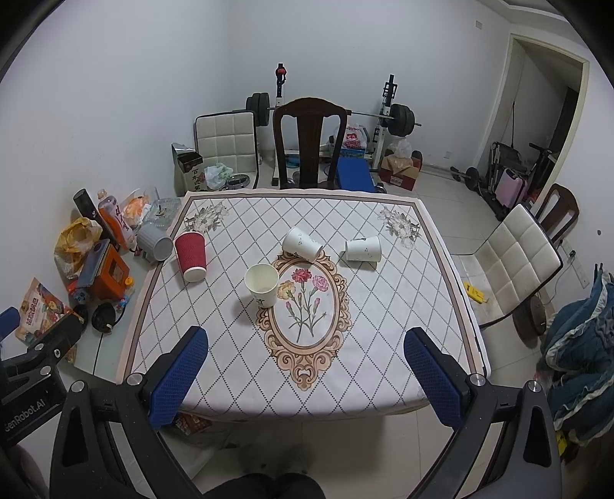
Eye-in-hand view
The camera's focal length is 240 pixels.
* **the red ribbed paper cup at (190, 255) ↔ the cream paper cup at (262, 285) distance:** 214 millimeters
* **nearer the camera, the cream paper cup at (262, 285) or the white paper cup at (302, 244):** the cream paper cup
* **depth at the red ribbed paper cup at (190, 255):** 540 millimeters
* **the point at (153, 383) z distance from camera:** 68 millimeters
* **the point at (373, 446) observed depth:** 837 millimeters
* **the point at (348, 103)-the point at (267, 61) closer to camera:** the point at (267, 61)
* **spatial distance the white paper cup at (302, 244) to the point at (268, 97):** 1832 millimeters
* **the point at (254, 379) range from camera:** 430 millimeters
